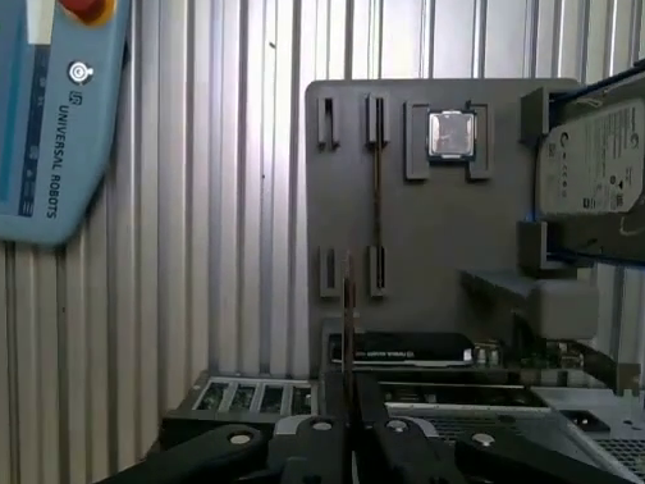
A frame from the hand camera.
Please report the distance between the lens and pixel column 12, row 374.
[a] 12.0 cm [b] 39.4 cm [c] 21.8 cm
b
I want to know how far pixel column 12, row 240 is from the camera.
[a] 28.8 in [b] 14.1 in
b
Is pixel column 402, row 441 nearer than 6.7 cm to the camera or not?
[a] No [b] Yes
a
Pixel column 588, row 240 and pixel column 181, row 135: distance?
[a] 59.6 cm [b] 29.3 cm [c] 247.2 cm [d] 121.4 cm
b
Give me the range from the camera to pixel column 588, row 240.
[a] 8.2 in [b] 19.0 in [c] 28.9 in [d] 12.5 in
d
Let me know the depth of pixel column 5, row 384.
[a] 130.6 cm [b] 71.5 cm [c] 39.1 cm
c
